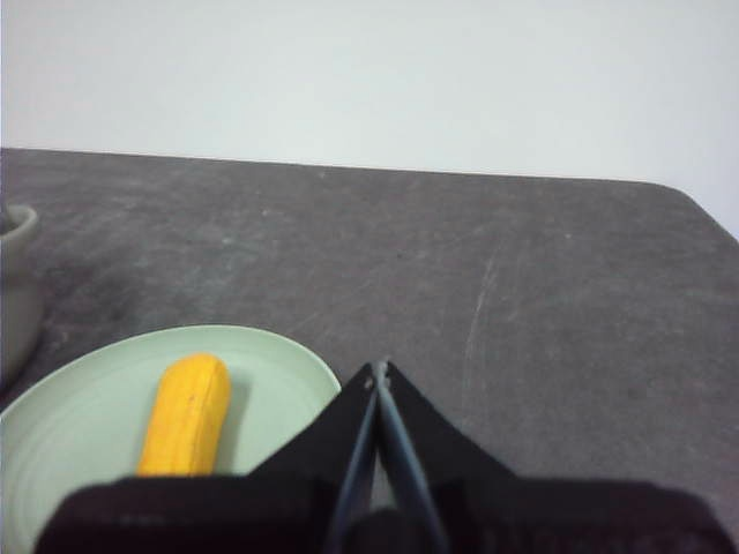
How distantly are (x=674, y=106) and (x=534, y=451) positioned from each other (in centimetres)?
59.4

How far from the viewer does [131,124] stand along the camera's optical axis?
808 millimetres

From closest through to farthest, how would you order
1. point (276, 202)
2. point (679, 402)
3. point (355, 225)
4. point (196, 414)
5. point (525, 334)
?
point (196, 414)
point (679, 402)
point (525, 334)
point (355, 225)
point (276, 202)

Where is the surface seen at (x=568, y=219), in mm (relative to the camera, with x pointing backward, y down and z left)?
(-636, -68, -231)

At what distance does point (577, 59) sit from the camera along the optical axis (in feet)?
2.268

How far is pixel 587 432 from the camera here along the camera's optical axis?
1.092 ft

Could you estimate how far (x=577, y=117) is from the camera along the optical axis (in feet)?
2.386

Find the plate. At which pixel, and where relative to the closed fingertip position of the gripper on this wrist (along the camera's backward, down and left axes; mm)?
(81, 404), offset (-200, 57, 190)

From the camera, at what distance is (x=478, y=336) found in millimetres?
421

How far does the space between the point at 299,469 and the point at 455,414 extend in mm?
278

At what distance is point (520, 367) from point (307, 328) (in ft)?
0.558

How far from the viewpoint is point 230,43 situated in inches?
28.96

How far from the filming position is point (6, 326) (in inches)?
12.67

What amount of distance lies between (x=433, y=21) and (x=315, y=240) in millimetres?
351

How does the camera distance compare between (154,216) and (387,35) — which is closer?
(154,216)

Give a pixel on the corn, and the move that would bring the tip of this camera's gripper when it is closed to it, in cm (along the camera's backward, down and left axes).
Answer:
(186, 413), offset (-15.1, 5.0, 10.5)

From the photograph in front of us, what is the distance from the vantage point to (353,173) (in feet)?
2.538

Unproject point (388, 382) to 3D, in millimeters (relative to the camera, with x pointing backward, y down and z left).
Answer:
(-117, 24, -2)

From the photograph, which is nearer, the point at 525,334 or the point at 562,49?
the point at 525,334
